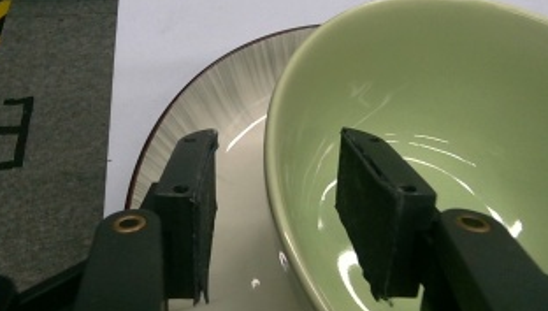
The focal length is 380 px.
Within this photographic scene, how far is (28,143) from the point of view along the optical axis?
74.7 centimetres

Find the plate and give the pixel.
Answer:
(218, 122)

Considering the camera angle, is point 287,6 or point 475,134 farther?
point 287,6

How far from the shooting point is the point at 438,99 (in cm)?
14.6

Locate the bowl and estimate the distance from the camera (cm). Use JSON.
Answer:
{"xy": [471, 166], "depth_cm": 15.5}

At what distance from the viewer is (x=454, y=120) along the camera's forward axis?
150mm

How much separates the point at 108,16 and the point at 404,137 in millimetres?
1005

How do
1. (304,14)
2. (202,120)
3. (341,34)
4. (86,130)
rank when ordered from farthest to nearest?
(86,130) → (304,14) → (202,120) → (341,34)

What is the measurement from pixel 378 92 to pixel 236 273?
0.083 m

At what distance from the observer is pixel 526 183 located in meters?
0.147

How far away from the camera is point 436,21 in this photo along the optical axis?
0.413 feet

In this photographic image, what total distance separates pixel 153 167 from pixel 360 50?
0.079 m

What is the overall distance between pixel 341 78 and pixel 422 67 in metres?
0.032

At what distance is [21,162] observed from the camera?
2.380ft

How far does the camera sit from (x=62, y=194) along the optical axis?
0.707m

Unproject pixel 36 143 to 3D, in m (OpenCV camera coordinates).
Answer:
(-0.496, -0.025, 0.749)

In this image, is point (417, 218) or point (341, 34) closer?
point (417, 218)

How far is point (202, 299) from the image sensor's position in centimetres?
13.2

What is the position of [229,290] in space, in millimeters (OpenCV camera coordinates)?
(-16, 47, 135)
